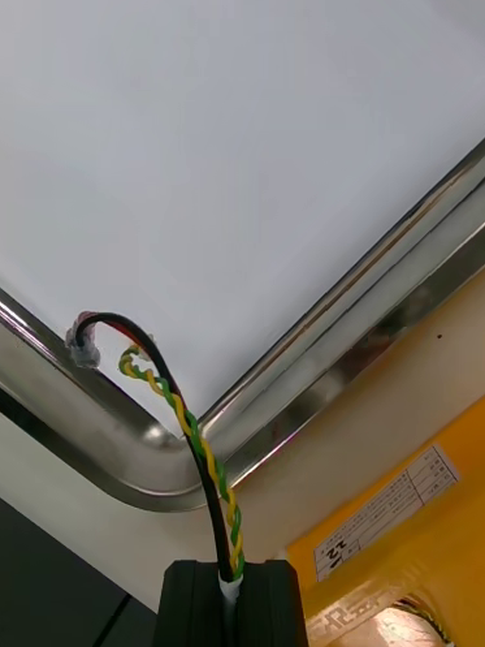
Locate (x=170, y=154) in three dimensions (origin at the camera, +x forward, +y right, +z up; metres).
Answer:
(0.190, -0.027, 0.063)

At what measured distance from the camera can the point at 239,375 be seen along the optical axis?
220 mm

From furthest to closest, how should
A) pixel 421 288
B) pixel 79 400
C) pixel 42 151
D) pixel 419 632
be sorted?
pixel 419 632 → pixel 79 400 → pixel 42 151 → pixel 421 288

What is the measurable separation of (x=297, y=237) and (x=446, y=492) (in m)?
0.108

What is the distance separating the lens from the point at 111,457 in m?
0.215

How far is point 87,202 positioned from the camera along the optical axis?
201 mm

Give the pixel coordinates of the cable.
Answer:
(199, 445)

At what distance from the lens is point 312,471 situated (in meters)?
0.235

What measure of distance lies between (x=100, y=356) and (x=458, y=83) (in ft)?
0.552

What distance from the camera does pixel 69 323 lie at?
22.2 centimetres

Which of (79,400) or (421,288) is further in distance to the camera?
(79,400)

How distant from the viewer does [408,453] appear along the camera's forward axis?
0.226 m

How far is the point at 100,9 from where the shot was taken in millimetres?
176

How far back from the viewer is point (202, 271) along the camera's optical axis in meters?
0.205

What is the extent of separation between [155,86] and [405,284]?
11.2cm

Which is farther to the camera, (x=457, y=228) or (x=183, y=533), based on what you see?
(x=183, y=533)

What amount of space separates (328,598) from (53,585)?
1.735 feet

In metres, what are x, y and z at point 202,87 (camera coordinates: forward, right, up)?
(0.180, -0.014, 0.083)
